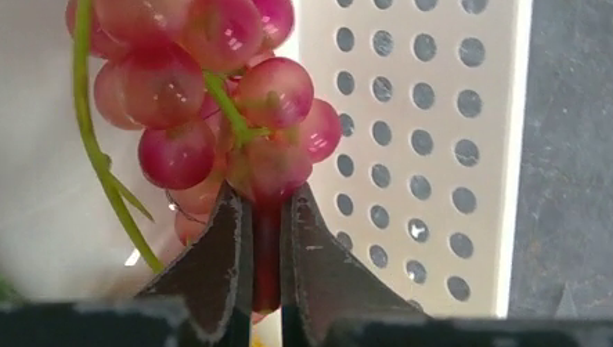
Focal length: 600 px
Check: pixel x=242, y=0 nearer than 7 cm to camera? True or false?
false
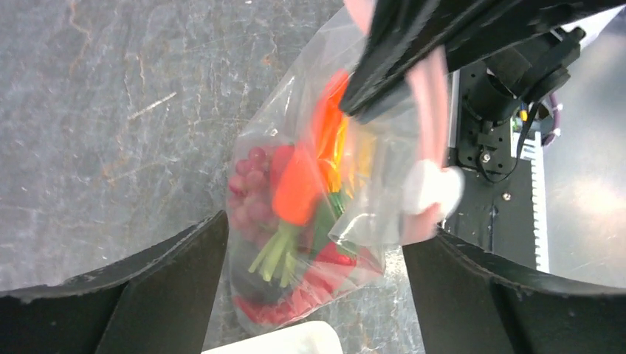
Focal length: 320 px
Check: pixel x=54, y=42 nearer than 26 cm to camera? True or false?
false
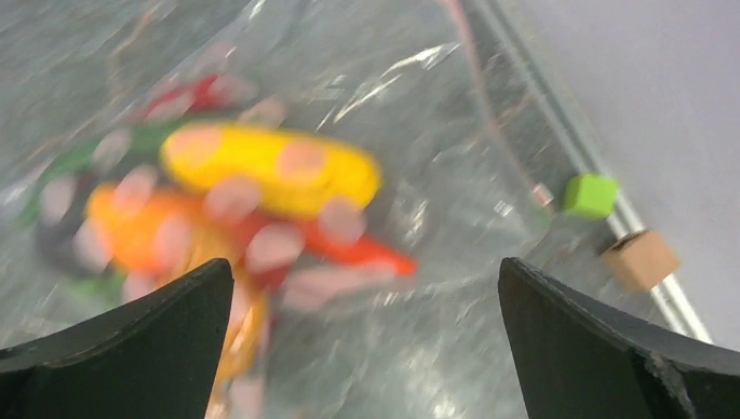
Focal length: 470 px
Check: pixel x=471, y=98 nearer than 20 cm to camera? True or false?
false
